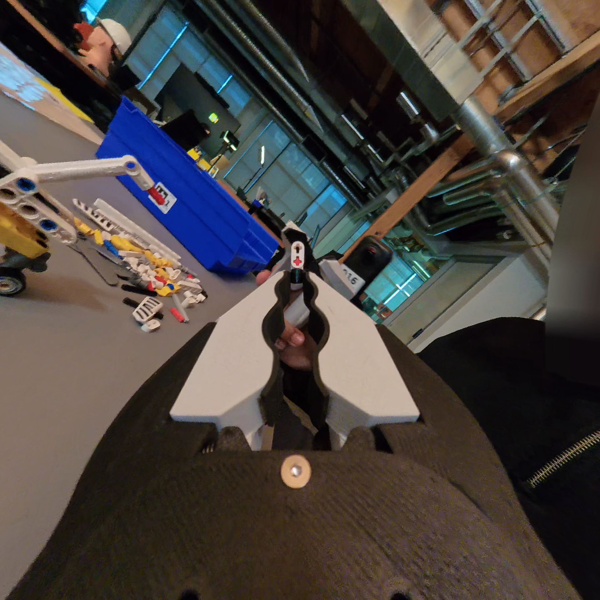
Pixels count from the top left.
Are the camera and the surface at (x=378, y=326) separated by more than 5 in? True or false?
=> false
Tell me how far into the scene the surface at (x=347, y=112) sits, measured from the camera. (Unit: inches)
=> around 163 in
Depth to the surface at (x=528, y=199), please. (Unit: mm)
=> around 2126 mm
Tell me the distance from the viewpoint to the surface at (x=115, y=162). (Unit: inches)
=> around 5 in
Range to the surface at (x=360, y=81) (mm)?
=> around 3600 mm
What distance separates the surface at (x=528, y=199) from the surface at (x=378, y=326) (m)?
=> around 2.91 m
